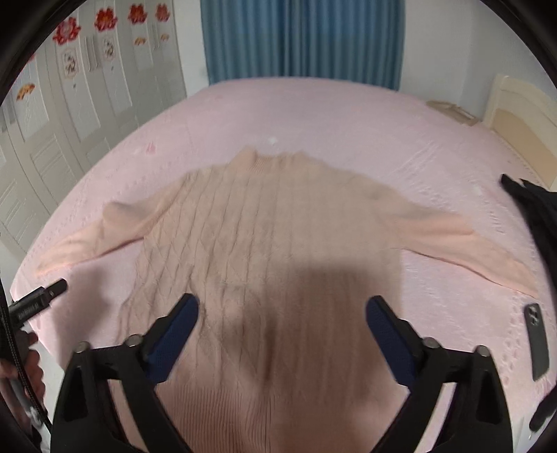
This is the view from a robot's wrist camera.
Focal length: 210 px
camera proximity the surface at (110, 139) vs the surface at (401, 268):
The surface at (401, 268)
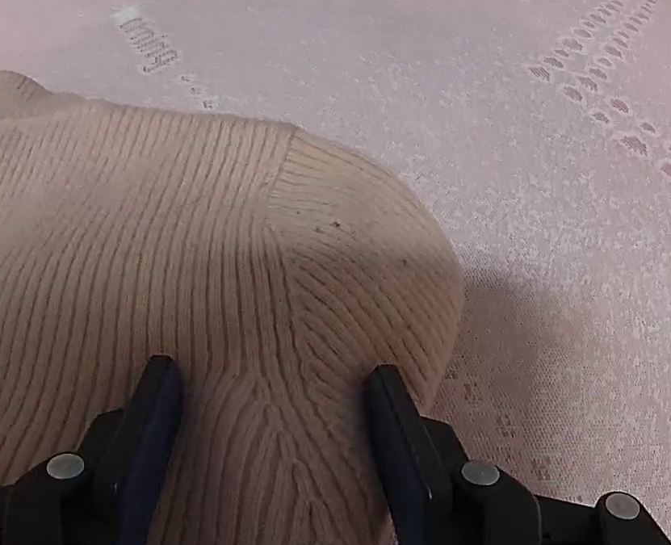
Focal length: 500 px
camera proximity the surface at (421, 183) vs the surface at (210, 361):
The surface at (210, 361)
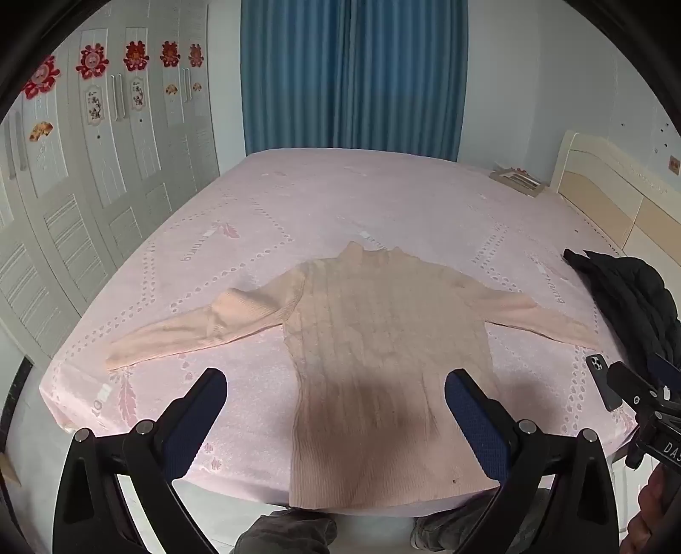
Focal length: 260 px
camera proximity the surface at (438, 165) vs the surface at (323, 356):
The surface at (323, 356)
